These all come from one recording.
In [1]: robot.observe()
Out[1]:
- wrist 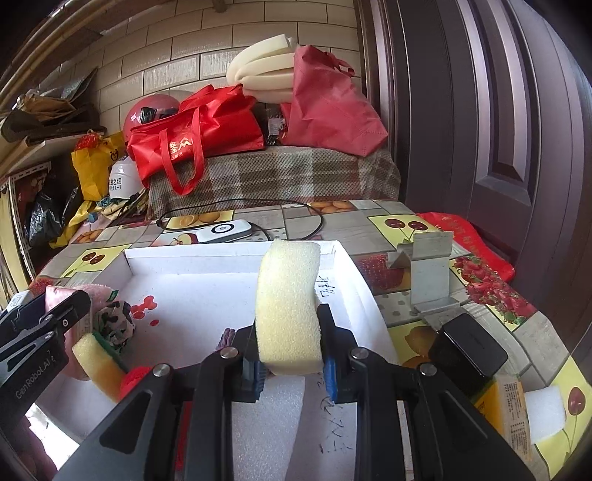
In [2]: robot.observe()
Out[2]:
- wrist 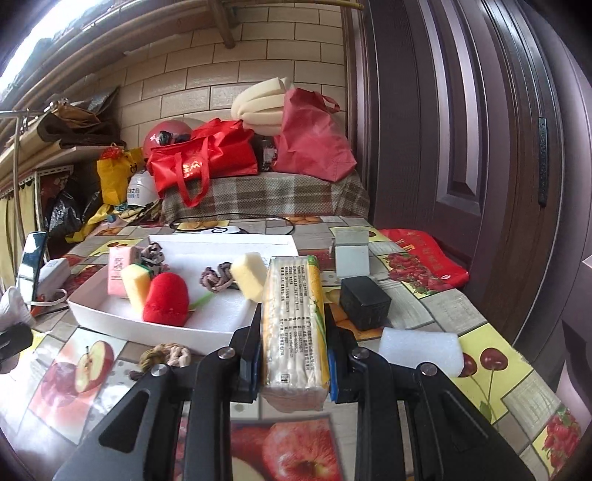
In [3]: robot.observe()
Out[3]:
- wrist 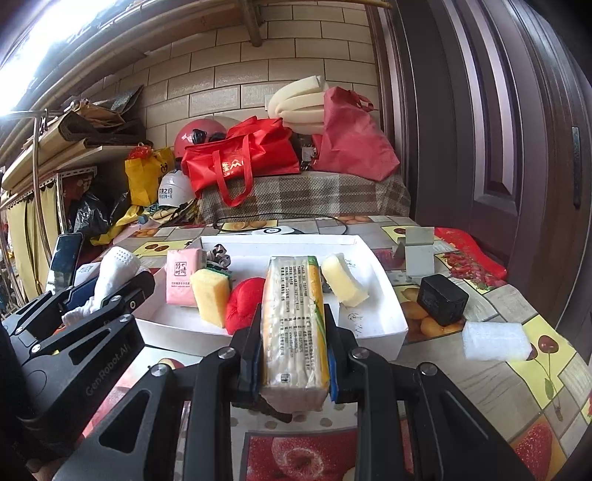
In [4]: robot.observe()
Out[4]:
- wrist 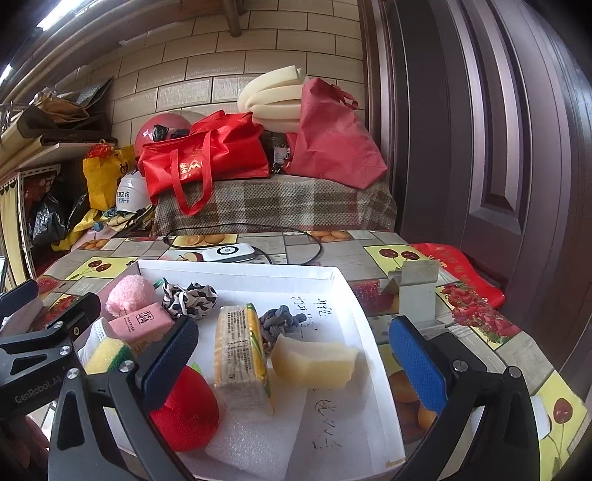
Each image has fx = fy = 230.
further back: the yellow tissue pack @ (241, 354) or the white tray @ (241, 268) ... white tray
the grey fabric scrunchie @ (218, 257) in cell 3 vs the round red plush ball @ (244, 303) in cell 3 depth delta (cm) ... 10.4
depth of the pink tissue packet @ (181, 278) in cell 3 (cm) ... 25.5
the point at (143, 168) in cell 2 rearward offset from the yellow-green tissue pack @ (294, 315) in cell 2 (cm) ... 75.7
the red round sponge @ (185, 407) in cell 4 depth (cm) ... 9.6
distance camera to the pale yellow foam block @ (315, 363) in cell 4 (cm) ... 13.9
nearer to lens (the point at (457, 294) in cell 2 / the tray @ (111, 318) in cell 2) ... tray @ (111, 318) in cell 2
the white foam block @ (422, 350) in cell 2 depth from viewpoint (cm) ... 17.8
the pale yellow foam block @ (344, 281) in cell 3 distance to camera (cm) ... 24.4
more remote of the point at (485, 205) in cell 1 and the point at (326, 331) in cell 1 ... point at (485, 205) in cell 1
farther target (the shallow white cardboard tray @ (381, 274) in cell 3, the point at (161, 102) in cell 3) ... point at (161, 102) in cell 3
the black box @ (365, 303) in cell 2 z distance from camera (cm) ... 23.1
